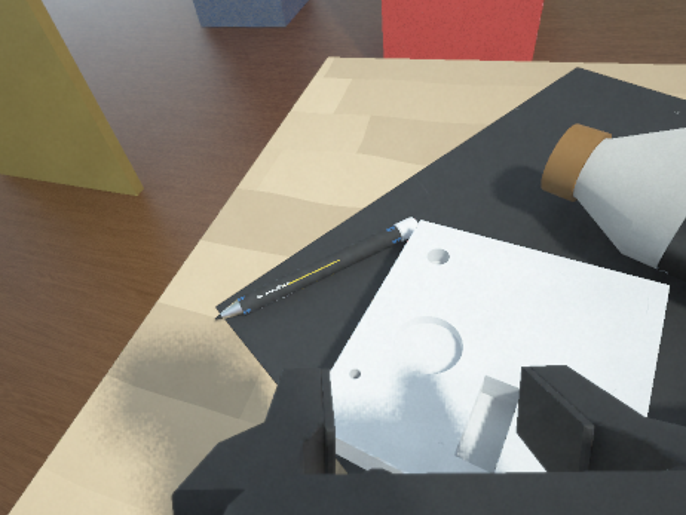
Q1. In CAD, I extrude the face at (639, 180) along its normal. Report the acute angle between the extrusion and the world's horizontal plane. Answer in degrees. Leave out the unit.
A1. 36

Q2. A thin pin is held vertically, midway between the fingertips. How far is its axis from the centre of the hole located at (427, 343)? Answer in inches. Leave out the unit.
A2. 2

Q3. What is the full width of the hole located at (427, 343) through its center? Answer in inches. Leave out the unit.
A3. 1

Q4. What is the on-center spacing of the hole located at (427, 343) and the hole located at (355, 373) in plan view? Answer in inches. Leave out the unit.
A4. 1

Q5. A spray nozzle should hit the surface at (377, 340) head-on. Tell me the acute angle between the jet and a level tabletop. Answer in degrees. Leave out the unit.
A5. 90

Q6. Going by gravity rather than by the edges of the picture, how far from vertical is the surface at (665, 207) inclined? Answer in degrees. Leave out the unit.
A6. 30

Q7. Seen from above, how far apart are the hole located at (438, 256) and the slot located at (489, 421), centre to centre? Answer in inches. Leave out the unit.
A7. 3

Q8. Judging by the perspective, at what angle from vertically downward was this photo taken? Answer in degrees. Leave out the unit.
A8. 42

